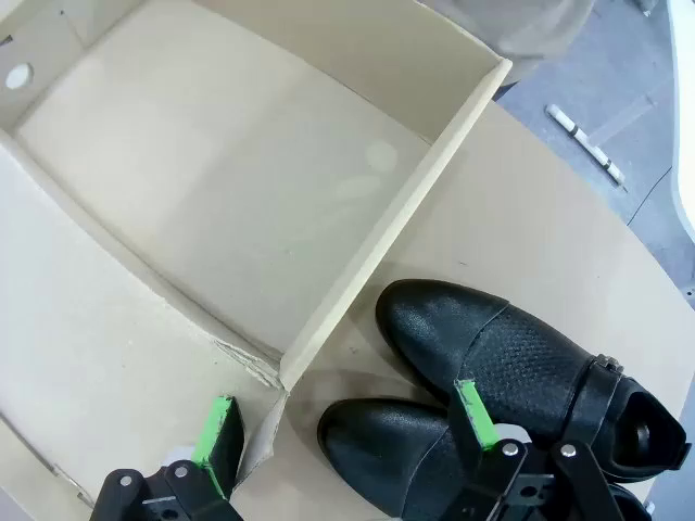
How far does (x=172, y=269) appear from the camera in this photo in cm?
25.7

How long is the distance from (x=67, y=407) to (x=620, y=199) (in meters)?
1.882

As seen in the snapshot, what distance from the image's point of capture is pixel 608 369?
212 mm

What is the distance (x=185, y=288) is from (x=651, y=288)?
17.31 inches

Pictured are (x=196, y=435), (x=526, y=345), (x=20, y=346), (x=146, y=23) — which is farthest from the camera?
(x=146, y=23)

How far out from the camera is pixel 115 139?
266 mm

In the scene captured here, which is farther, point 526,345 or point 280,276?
point 280,276

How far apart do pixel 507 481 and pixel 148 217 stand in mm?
272

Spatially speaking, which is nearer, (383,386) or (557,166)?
(383,386)

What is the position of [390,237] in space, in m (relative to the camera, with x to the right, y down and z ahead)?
(0.018, -0.015, 0.161)

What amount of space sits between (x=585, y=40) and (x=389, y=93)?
216.0 cm

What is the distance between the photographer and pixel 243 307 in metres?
0.261

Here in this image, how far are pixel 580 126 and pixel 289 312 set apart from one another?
1.732 meters

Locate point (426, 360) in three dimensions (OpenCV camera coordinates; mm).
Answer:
(50, 54, 239)

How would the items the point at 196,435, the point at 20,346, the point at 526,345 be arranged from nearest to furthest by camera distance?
1. the point at 196,435
2. the point at 20,346
3. the point at 526,345

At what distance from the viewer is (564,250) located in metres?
0.314

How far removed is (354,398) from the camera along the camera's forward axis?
0.242 metres

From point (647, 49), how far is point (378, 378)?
2932 millimetres

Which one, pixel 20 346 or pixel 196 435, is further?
pixel 20 346

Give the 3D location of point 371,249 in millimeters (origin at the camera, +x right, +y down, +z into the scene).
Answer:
(11, -10, 161)

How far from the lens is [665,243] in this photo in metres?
1.428

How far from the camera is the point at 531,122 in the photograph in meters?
1.393

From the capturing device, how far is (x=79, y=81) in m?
0.269
